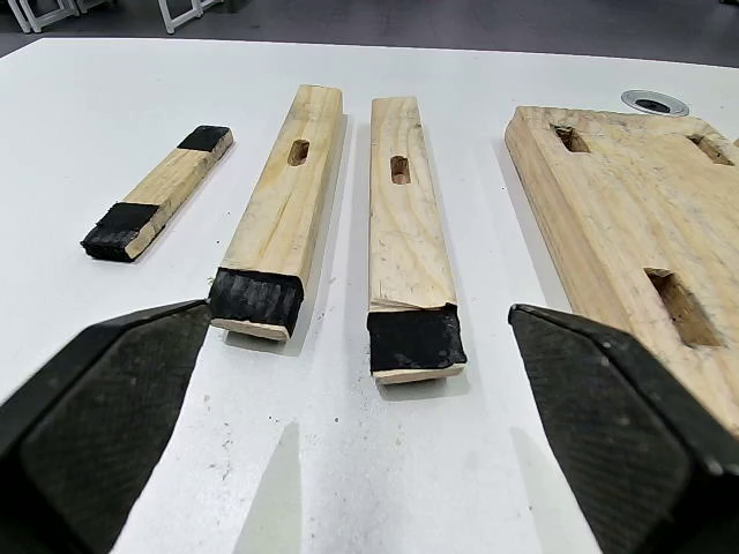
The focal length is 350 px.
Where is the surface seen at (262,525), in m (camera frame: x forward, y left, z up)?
(0.109, 0.034, -0.072)

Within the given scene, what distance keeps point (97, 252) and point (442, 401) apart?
0.594ft

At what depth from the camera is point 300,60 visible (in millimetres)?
379

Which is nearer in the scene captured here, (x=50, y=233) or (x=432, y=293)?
(x=432, y=293)

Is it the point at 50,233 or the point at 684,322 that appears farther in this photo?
the point at 50,233

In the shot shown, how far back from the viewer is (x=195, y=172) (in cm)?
21.9

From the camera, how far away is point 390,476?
11.8 centimetres

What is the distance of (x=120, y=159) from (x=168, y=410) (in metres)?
0.247

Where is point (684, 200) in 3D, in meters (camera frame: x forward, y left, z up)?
(0.182, -0.164, 0.050)

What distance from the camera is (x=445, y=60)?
38.9 centimetres

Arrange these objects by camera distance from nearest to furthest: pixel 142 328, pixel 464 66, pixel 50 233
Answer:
1. pixel 142 328
2. pixel 50 233
3. pixel 464 66

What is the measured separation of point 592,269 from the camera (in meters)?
0.153

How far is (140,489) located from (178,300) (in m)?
0.115

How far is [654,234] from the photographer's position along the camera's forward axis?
0.535 feet

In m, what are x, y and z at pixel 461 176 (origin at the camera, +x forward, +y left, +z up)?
(0.240, -0.062, 0.083)

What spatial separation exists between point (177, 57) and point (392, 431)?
0.455 metres

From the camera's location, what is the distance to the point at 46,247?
0.612 ft

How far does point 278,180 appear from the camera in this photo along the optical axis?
0.633 ft

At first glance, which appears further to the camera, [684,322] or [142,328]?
[684,322]

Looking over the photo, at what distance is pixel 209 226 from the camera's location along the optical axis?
200 millimetres

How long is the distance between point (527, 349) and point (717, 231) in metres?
0.155

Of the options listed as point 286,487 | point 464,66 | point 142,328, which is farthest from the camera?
point 464,66

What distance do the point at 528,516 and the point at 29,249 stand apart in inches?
10.34
